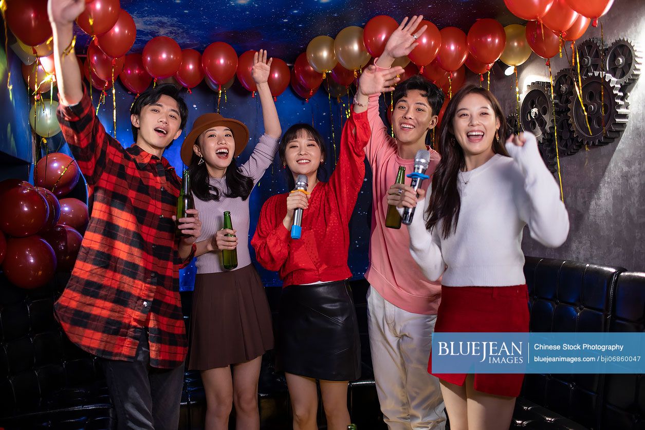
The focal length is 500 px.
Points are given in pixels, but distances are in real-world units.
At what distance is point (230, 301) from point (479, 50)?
2260mm

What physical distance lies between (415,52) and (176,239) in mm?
1916

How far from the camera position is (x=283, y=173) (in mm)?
4496

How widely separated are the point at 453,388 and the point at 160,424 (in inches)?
43.4

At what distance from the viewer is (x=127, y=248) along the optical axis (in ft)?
5.86

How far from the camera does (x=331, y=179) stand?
91.9 inches

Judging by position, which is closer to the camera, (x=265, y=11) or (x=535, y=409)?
(x=535, y=409)

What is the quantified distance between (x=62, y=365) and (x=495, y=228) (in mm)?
2782

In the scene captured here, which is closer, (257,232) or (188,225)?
(188,225)

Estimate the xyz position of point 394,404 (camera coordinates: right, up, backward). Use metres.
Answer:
(0.31, -0.82, -2.16)

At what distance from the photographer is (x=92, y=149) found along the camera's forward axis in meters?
1.67

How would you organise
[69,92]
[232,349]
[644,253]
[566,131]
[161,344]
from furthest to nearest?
[566,131], [644,253], [232,349], [161,344], [69,92]

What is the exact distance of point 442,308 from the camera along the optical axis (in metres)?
1.75

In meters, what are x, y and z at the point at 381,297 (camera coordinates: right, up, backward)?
(0.26, -0.36, -2.17)

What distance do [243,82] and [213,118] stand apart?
4.65ft

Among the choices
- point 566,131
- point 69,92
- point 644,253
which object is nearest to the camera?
point 69,92

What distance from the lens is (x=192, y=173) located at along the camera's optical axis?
8.08 feet

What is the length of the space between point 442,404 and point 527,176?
1.16m

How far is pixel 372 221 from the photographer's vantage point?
240cm

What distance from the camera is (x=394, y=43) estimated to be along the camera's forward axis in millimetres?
2078

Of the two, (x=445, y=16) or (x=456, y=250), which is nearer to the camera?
(x=456, y=250)

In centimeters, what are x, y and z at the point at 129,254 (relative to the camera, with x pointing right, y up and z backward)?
(-69, -14, -178)

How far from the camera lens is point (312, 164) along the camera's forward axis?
2350 mm
